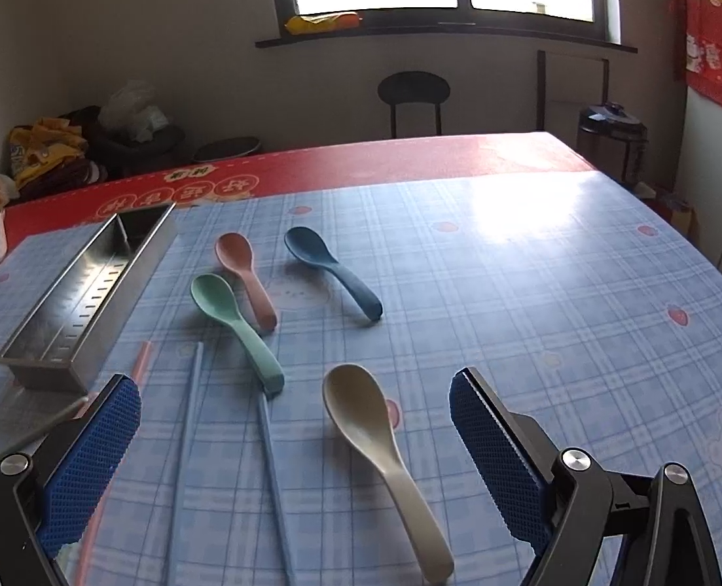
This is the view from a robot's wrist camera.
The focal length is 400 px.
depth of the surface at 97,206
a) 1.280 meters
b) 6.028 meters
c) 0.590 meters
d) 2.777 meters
c)
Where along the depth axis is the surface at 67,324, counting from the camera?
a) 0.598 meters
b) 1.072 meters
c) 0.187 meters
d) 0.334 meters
d)
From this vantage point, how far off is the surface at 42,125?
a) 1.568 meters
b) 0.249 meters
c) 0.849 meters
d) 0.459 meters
c)
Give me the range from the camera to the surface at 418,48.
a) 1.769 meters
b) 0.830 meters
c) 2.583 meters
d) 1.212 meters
d)
